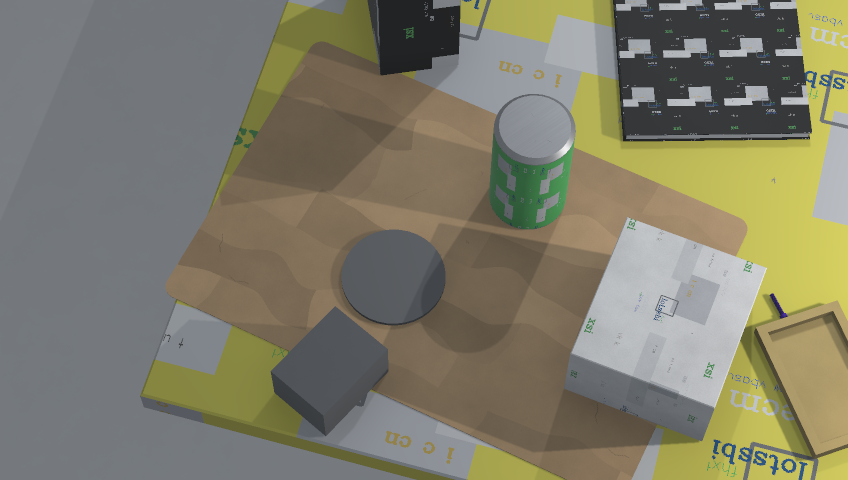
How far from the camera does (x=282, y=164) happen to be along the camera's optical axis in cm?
164.4

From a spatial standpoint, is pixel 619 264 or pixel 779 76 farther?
pixel 779 76

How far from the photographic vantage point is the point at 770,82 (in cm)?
167.0

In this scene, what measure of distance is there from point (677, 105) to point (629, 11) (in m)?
0.10

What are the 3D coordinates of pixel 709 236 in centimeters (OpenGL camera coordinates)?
(24.3, 0.3, -161.4)

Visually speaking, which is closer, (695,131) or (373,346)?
(373,346)

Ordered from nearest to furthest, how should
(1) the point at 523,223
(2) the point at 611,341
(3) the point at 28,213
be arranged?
(2) the point at 611,341 → (1) the point at 523,223 → (3) the point at 28,213

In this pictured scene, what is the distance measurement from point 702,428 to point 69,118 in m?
1.49

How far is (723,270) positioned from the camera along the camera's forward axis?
151.8 cm

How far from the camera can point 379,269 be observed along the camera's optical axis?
1.59 meters

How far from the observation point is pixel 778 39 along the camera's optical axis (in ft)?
5.55

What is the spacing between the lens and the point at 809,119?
165.4cm

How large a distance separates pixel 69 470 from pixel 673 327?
124.2cm

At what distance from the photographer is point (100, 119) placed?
9.044 ft

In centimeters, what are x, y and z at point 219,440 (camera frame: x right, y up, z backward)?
(-27.4, -26.8, -253.5)

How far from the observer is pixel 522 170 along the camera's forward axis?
152.1 centimetres

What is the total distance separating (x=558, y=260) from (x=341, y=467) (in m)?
0.98
